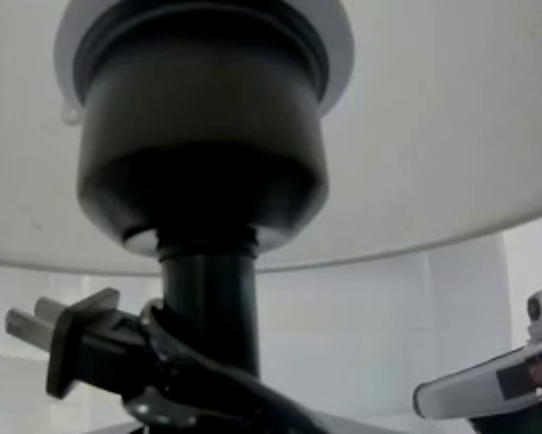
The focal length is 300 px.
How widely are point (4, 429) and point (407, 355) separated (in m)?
0.924

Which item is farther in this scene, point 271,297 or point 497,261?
point 271,297

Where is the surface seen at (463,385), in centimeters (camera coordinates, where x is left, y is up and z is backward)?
(-12.3, -9.9, -15.4)

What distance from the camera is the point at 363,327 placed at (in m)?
0.653

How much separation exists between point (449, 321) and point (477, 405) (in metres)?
0.534

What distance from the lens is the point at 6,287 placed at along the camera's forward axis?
0.489 metres

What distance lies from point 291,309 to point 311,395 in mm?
203

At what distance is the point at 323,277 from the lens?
0.693 metres

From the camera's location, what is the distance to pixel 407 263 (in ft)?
2.311

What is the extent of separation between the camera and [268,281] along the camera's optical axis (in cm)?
69.0

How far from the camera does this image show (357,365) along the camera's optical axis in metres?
0.623

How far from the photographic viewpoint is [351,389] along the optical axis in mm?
604

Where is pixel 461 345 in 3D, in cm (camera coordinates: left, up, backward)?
(-40.4, -25.1, -54.3)

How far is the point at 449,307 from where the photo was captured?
603mm

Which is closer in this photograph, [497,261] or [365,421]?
[497,261]

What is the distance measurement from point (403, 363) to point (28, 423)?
90.2 cm

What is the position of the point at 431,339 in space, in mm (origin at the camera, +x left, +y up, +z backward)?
(-390, -278, -642)

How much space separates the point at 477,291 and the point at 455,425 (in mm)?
293

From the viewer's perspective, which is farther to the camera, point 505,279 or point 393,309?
point 393,309

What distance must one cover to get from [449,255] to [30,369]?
100.0 centimetres

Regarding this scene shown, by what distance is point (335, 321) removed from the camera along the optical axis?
0.658 meters
